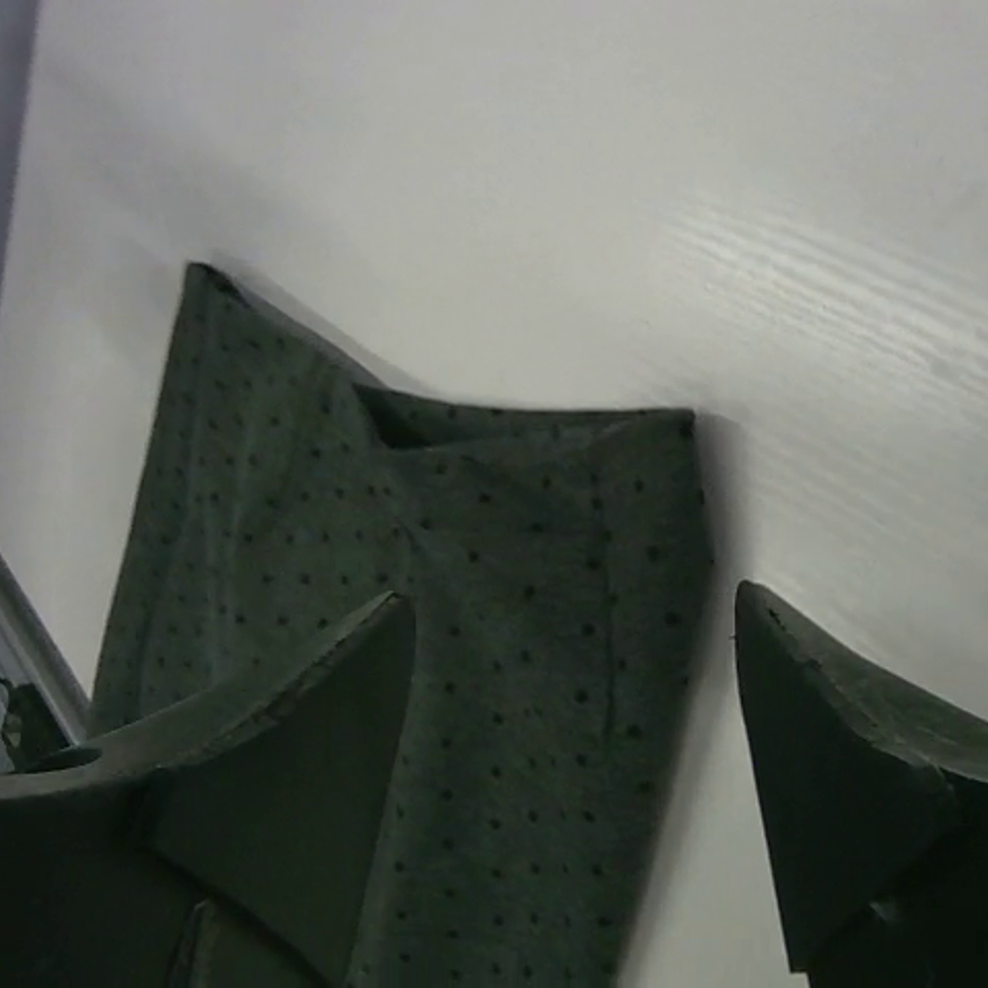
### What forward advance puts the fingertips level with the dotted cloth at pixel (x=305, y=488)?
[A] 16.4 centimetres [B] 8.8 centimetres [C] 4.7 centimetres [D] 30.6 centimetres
A

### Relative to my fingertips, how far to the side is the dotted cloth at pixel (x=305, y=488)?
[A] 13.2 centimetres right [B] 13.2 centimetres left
B

